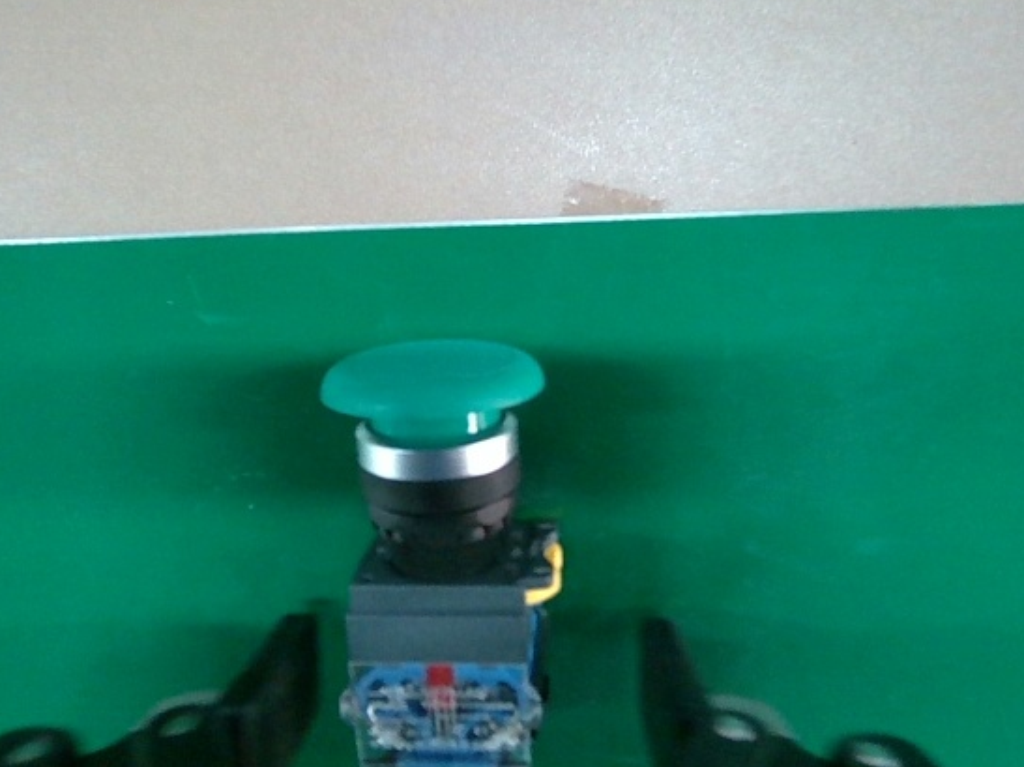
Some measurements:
- Can u tell how long the button is
Roughly is fine. Don't guess: give "none" if it isn't shown.
- around 0.04 m
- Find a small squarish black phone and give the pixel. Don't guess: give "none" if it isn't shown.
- none
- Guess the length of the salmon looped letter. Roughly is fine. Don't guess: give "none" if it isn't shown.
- none
